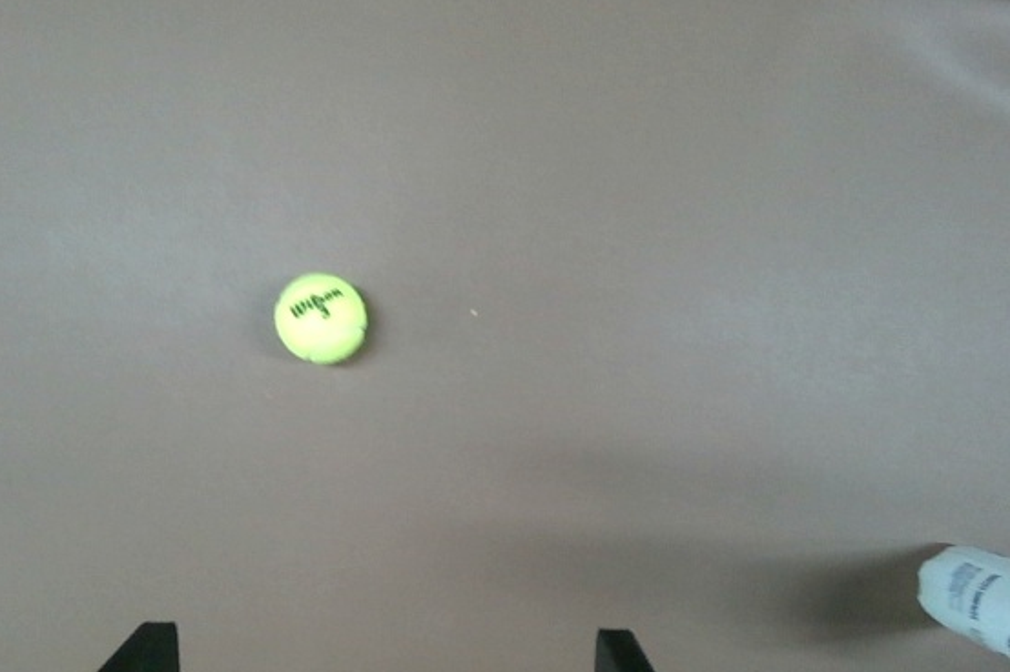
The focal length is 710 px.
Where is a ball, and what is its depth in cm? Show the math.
Position in the image: (319, 317)
Edge pixels: (275, 303), (365, 333)
Size in the image = √((365 - 275)² + (333 - 303)²) = 95 px
True size ≈ 7.1 cm
Depth = focal length × true size / size in the image = 710 × 7.1 / 95 = 53.1 cm
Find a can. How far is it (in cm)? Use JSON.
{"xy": [970, 596], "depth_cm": 54.3}
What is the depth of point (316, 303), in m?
0.521
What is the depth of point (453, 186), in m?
0.575
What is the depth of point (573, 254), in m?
0.582
